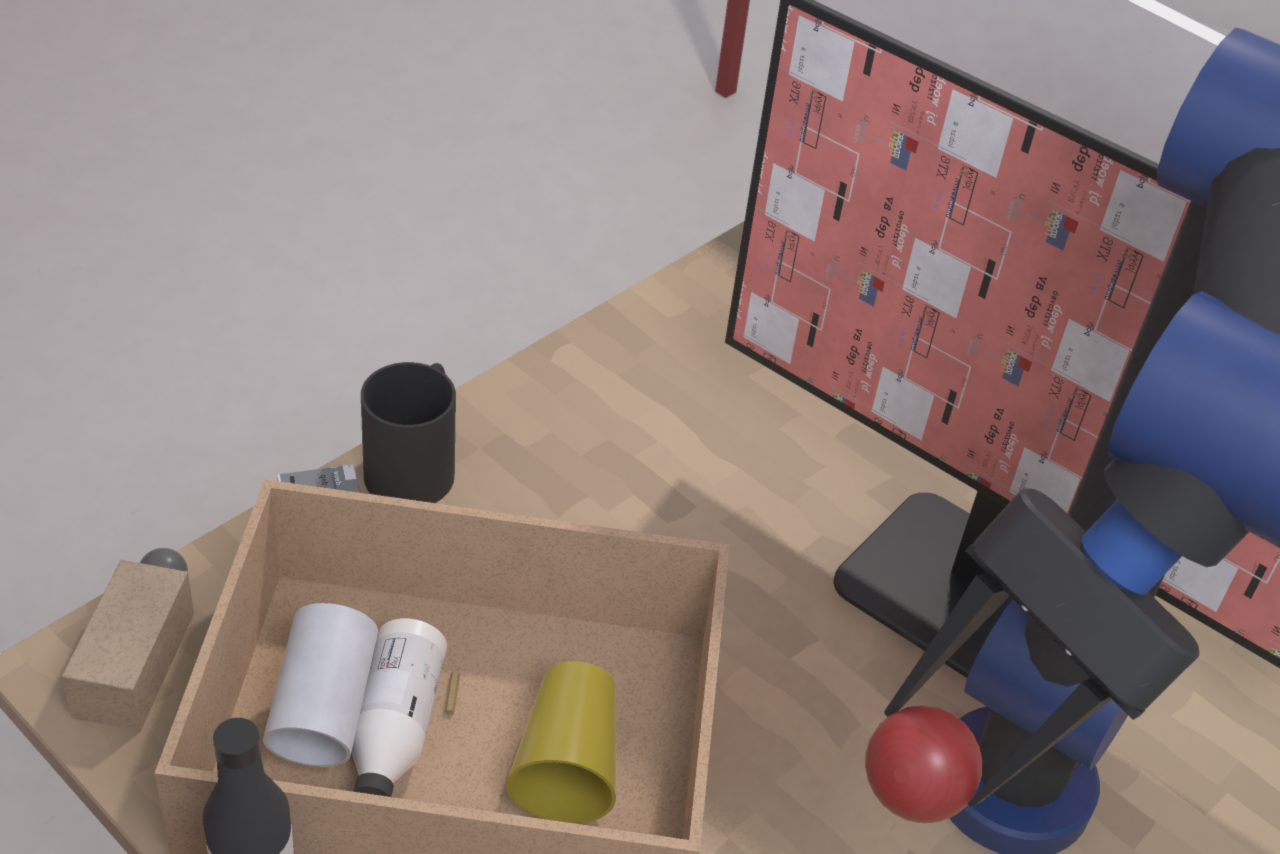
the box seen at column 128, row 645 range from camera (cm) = 141
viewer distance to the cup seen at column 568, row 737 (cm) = 134
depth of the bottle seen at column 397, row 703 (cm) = 138
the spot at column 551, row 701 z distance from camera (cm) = 138
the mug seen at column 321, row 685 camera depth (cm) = 134
